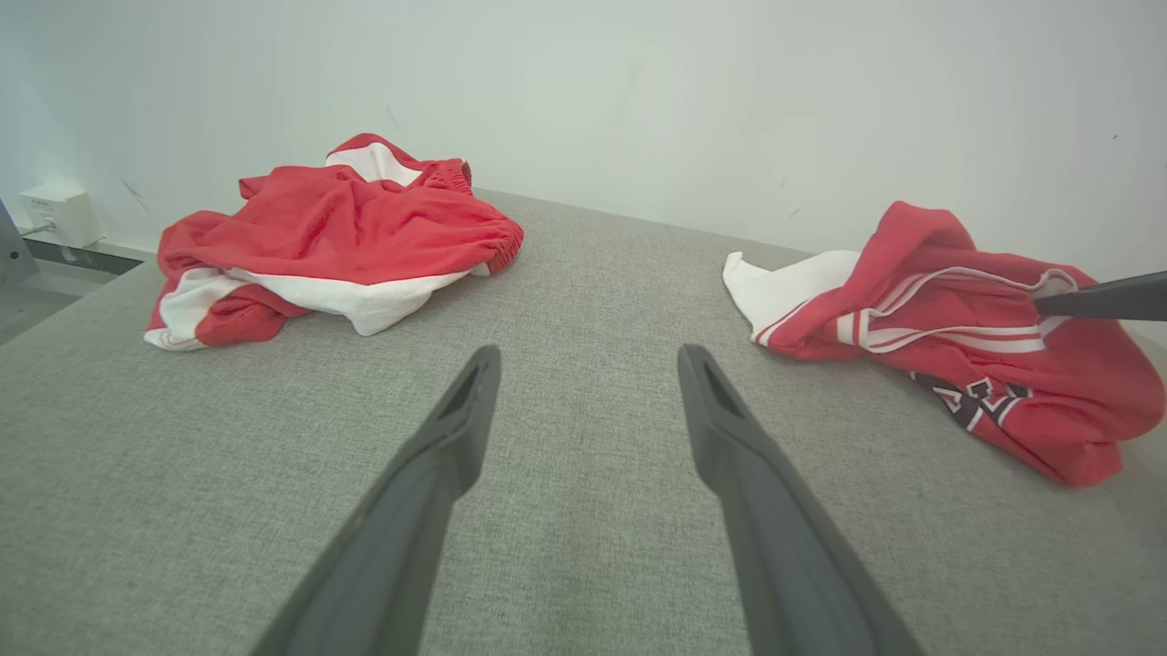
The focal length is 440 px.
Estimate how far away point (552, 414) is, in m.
0.223
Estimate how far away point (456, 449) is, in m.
0.082
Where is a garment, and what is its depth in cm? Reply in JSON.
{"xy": [354, 233], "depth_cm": 29.0}
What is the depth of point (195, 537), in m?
0.160
